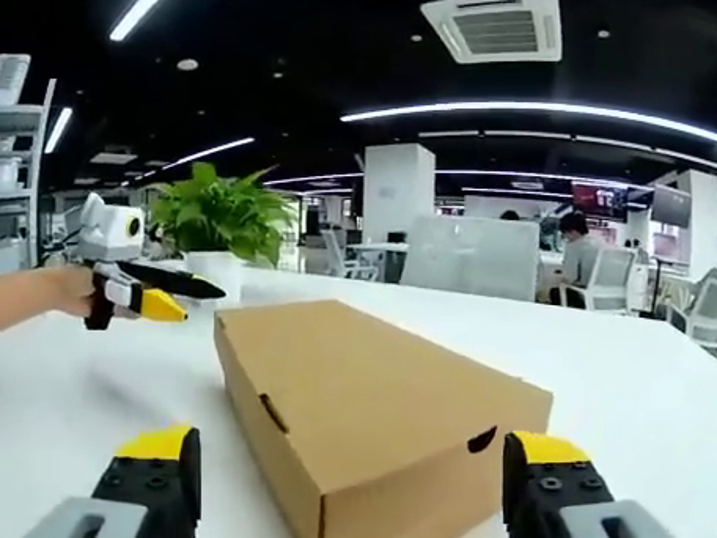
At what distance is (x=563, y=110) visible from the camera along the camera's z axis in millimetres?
3294

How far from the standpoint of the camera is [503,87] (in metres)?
2.890

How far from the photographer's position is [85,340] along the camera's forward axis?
423 mm

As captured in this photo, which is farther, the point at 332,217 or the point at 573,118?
the point at 332,217

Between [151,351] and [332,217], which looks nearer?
[151,351]

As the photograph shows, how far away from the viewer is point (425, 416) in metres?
0.152

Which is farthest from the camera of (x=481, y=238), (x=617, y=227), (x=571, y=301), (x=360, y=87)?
(x=360, y=87)

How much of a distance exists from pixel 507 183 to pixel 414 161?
166.9 centimetres

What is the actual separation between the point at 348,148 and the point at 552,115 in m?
3.231

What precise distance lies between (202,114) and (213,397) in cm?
443.9

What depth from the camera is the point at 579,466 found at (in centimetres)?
6.8

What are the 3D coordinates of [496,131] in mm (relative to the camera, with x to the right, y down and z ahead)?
(2128, -2129, 4483)

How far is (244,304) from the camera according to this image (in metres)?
0.759

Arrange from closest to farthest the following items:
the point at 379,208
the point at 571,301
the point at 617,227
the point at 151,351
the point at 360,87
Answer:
1. the point at 151,351
2. the point at 571,301
3. the point at 617,227
4. the point at 360,87
5. the point at 379,208

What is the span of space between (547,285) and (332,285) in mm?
2240

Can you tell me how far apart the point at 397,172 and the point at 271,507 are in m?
5.250

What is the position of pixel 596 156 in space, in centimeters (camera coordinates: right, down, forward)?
(410.4, -197.7, 436.5)

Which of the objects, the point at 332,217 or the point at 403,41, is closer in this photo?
the point at 403,41

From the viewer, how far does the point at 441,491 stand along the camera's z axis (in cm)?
12.4

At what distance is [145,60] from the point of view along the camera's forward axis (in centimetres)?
221.1

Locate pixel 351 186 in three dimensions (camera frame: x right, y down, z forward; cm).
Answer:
(-10.4, -133.2, 523.4)

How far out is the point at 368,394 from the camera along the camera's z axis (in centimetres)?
17.5

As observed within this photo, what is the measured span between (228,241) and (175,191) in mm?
180
